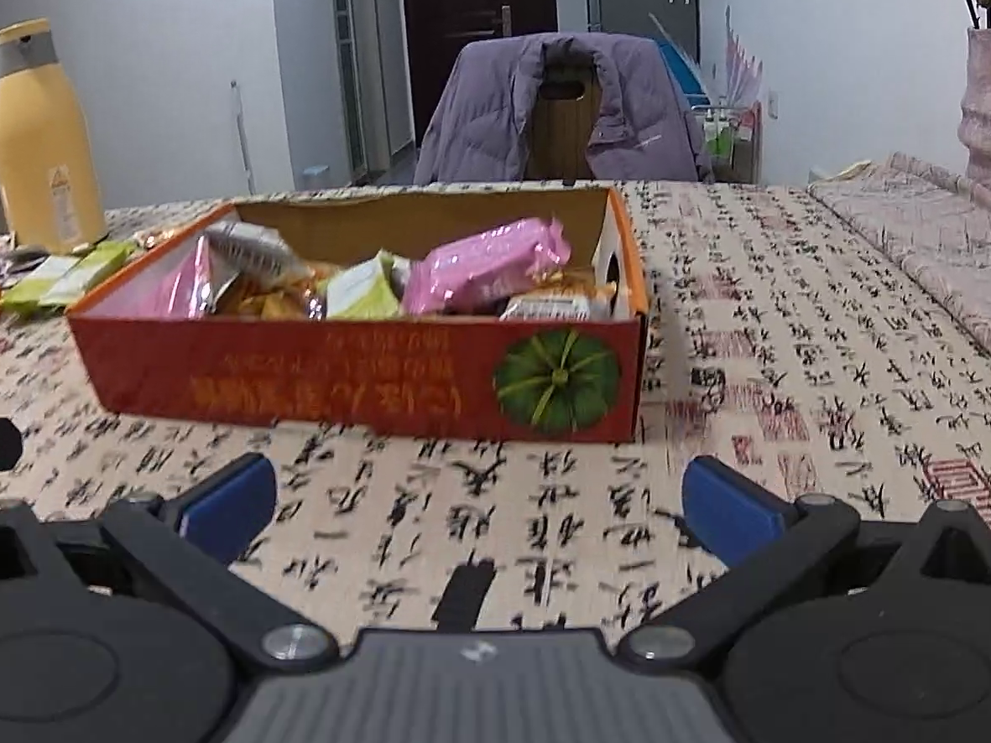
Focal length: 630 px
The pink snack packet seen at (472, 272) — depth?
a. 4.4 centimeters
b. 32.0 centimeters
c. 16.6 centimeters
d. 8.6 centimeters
b.
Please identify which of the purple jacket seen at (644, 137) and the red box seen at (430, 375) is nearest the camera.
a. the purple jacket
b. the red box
b.
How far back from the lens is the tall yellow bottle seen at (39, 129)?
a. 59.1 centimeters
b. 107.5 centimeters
a.
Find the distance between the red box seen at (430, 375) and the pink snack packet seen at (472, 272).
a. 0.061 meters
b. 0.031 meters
a.
